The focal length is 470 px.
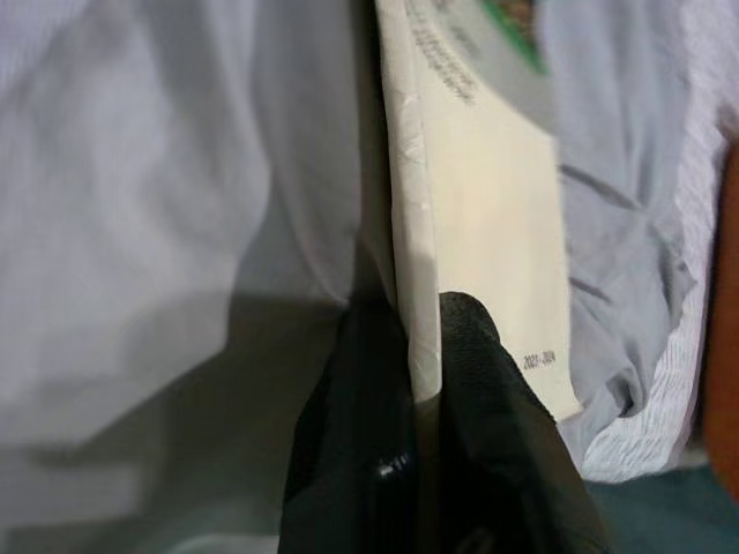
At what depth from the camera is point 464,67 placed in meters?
0.134

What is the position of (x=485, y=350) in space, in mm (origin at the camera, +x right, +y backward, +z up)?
(16, -68, -10)

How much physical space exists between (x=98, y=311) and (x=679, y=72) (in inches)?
16.94

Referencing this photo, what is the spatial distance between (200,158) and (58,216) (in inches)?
0.94

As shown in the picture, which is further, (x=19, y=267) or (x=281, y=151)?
(x=281, y=151)

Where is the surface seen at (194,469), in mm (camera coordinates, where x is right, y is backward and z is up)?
(-32, -82, -34)

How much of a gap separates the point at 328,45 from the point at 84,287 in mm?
60

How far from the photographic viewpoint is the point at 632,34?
285mm

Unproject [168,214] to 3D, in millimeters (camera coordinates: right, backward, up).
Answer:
(-34, -76, 11)

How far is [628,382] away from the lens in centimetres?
23.8

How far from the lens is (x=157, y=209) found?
2.97 inches

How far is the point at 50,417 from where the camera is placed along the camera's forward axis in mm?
70

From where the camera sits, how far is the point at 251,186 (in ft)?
0.281

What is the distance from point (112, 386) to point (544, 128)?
0.543ft

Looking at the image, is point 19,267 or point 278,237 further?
point 278,237

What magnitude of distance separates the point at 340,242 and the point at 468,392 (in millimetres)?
41

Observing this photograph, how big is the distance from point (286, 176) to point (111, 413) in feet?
0.166

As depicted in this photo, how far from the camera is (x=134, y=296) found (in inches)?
2.97

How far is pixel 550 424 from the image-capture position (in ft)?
0.204

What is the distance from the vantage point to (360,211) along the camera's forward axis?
9.0 centimetres
